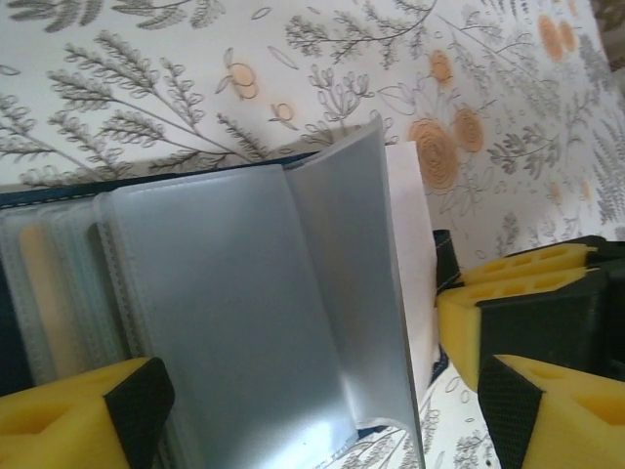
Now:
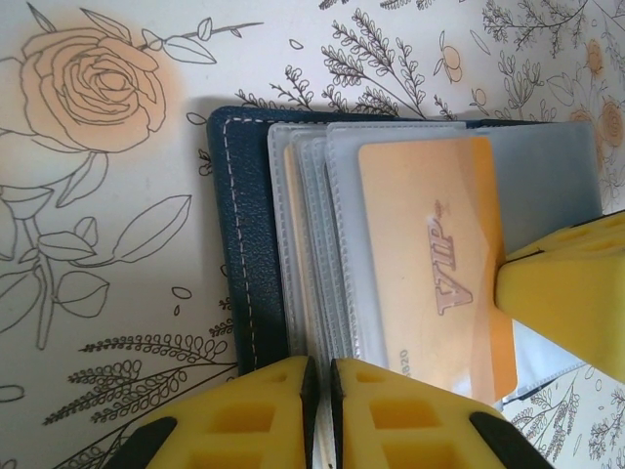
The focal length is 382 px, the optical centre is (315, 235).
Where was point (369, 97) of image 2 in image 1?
[121, 120]
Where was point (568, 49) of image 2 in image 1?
[406, 60]
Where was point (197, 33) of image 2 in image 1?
out of view
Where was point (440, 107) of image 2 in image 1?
[227, 126]
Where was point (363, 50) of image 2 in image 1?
[112, 72]
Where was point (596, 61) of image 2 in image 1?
[443, 70]
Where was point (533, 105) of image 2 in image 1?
[360, 116]
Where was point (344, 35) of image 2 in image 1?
[82, 58]
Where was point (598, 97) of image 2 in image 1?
[448, 105]
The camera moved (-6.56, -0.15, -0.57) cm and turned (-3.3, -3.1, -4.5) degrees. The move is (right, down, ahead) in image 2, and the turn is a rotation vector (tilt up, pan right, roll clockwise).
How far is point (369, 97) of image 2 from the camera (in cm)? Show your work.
In image 1: (121, 120)
Lens distortion: small
With the camera's turn undone = (121, 120) rotated by (3.3, 3.1, 4.5) degrees = (153, 85)
Parallax in x = 153 − 369 = -216 px
Pixels from centre = 153 − 315 = -162 px
Depth = (focal length × move right − pixels from centre × move ahead) ÷ parallax = (382 × (-6.56) − (-162) × (-0.57)) ÷ (-216) = (-2505.92 − 92.34) ÷ (-216) = -2598.26 ÷ (-216) = 12.0 cm
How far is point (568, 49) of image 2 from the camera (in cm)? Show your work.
In image 1: (406, 60)
Lens distortion: small
With the camera's turn undone = (406, 60) rotated by (3.3, 3.1, 4.5) degrees = (446, 39)
Parallax in x = 446 − 568 = -122 px
Pixels from centre = 446 − 315 = 131 px
Depth = (focal length × move right − pixels from centre × move ahead) ÷ parallax = (382 × (-6.56) − 131 × (-0.57)) ÷ (-122) = (-2505.92 − (-74.67)) ÷ (-122) = -2431.25 ÷ (-122) = 19.9 cm
